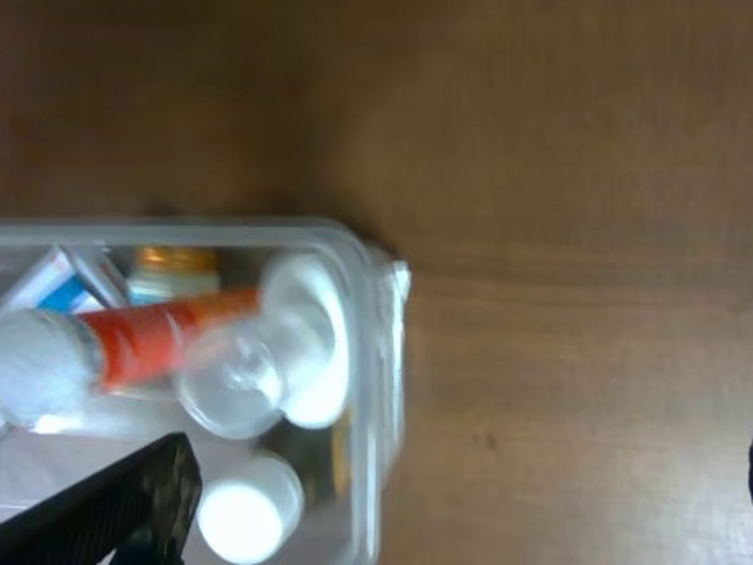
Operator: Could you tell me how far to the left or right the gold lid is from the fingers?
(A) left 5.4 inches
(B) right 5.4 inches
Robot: (A) left 5.4 inches
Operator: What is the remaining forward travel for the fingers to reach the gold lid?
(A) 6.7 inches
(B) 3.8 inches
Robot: (A) 6.7 inches
